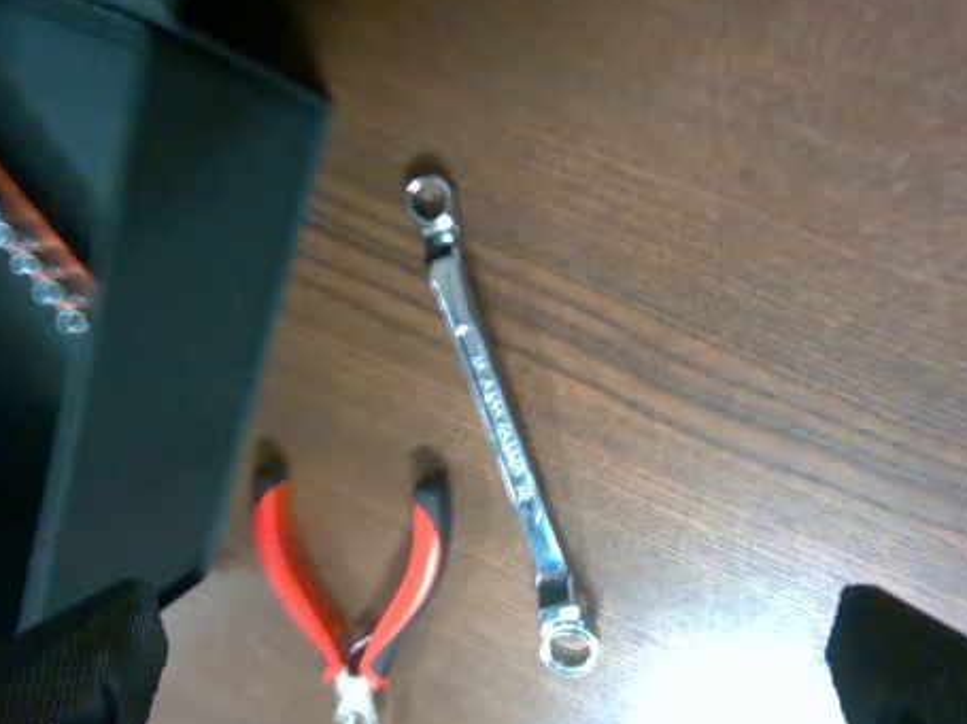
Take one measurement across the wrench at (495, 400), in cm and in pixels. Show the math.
Physical size ≈ 16.9 cm
Edges: (428, 174), (576, 675)
Apparent size = √((576 − 428)² + (675 − 174)²) = 522 px
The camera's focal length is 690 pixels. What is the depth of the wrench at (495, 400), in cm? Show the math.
Depth = focal length × physical size ÷ apparent size = 690 × 16.9 ÷ 522 = 22.3 cm
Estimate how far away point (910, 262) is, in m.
0.19
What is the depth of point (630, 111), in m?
0.20
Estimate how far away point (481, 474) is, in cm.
23.2
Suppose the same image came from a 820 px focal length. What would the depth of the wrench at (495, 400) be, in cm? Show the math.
Depth = focal length × physical size ÷ apparent size = 820 × 16.9 ÷ 522 = 26.5 cm
